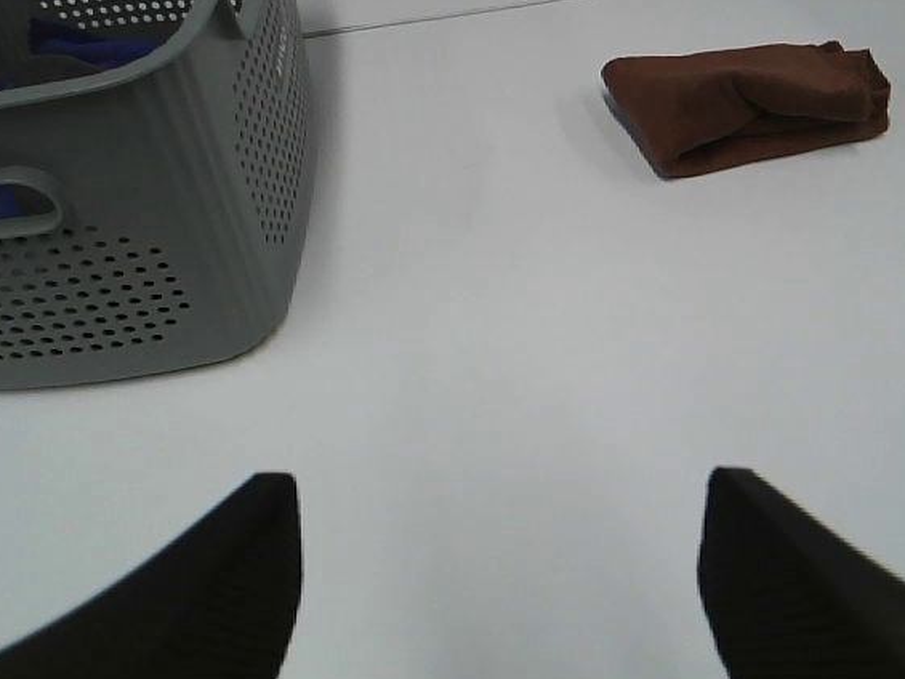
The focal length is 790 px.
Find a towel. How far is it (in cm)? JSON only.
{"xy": [750, 104], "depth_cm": 53.8}
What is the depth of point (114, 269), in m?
0.38
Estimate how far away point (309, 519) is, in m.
0.39
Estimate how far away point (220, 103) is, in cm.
36.9
